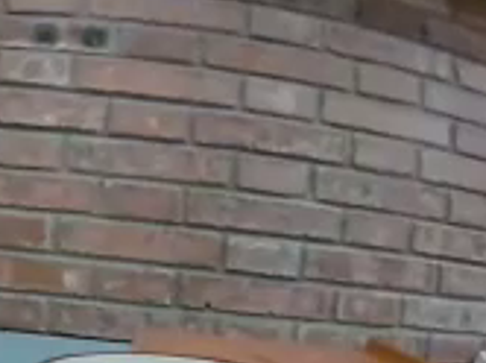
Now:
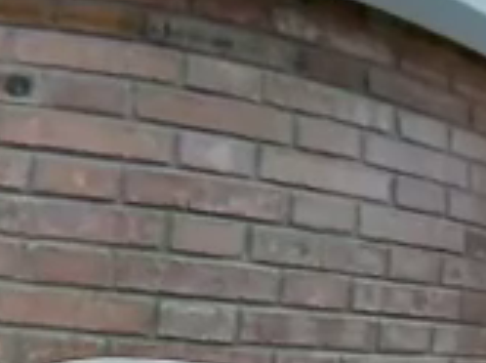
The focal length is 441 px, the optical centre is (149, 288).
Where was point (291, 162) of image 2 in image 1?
[353, 107]
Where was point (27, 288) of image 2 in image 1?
[104, 222]
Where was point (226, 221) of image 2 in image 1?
[291, 161]
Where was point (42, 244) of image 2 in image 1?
[118, 182]
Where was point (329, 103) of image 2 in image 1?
[388, 51]
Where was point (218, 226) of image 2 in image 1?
[283, 167]
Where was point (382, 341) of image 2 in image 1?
[442, 284]
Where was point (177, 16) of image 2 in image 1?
out of view
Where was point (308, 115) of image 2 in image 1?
[369, 62]
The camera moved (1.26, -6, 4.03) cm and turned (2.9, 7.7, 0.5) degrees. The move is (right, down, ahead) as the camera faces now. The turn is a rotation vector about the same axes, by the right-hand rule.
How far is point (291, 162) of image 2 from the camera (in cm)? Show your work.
Match in image 1: (353, 107)
Lens distortion: too large to triangulate
Estimated depth ≈ 61.1 cm
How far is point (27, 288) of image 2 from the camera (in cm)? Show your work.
Match in image 1: (104, 222)
Lens distortion: small
Corrected for the turn = (104, 222) rotated by (-2.9, -7.7, -0.5) degrees = (43, 244)
Parallax in y = 244 - 288 = -44 px
Pixels from centre = 244 - 288 = -44 px
Depth = (focal length · move down - pixels from centre · move ahead) / parallax = (441 · (-6) - (-44) · 4.03) / (-44) = (-2646 - (-177.32)) / (-44) = -2468.68 / (-44) = 56.1 cm
